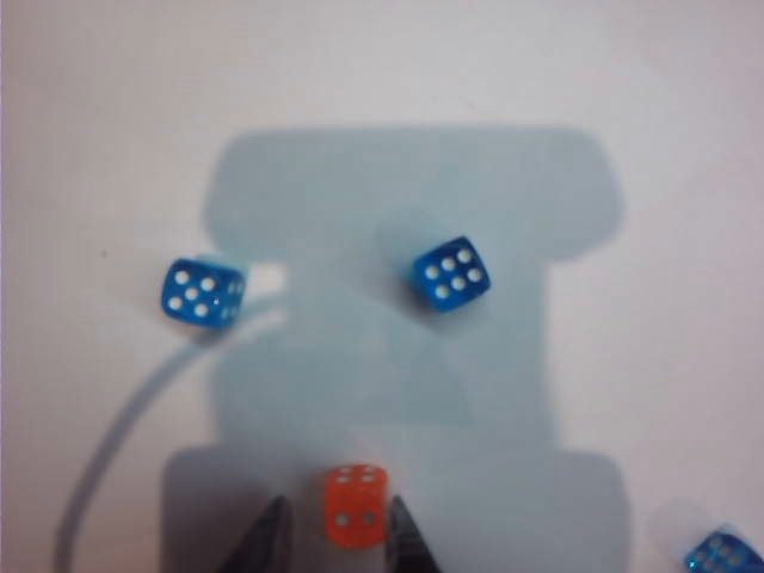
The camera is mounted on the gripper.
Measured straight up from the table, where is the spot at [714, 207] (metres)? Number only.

0.000

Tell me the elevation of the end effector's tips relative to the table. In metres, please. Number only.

0.016

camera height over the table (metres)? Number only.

0.111

